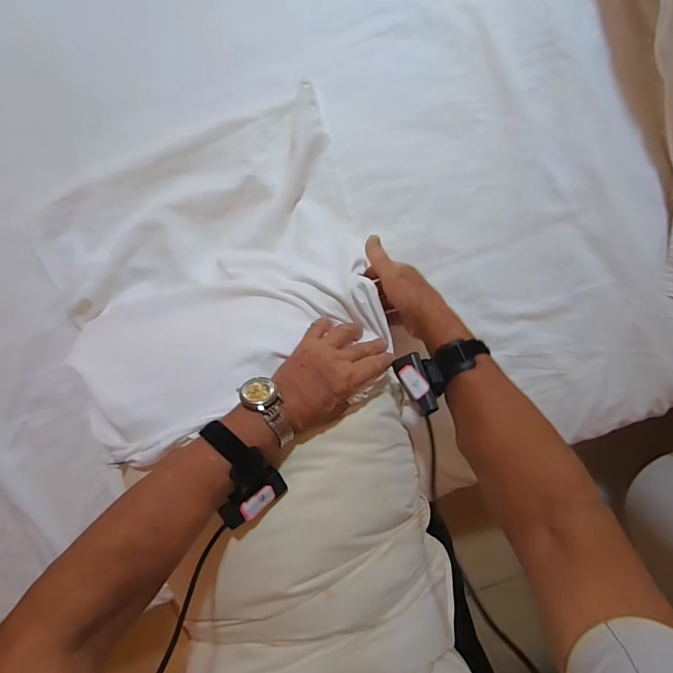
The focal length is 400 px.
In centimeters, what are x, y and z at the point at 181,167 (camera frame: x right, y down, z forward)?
(-23.4, -25.5, 59.2)

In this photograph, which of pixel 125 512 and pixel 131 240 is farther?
pixel 131 240

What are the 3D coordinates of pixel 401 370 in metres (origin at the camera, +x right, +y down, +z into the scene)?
(0.075, 0.039, 0.455)

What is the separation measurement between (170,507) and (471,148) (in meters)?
0.591

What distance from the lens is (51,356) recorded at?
0.643 metres

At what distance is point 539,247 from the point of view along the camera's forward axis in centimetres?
57.1

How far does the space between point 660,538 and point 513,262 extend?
1.776 feet

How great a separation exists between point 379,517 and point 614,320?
0.429 metres

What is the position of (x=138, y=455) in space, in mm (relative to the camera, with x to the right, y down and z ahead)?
(-236, 141, 472)

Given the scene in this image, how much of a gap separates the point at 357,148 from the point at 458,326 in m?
0.317

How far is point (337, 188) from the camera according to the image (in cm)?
57.9

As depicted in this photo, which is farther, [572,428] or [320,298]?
[572,428]

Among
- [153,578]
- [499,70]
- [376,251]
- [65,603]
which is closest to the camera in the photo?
[65,603]

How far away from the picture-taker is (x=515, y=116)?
559 mm

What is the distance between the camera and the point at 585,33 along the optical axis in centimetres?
52.2

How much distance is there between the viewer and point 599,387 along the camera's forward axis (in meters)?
0.584

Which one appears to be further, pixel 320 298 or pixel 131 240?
pixel 131 240

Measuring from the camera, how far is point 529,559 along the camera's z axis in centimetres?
33.6

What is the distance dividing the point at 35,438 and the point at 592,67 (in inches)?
39.14

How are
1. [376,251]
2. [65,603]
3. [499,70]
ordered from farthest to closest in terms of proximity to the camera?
[499,70], [376,251], [65,603]

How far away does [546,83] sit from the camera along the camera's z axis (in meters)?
0.541

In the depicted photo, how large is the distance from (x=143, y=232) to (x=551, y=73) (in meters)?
0.620

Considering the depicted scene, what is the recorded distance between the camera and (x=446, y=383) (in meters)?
0.436
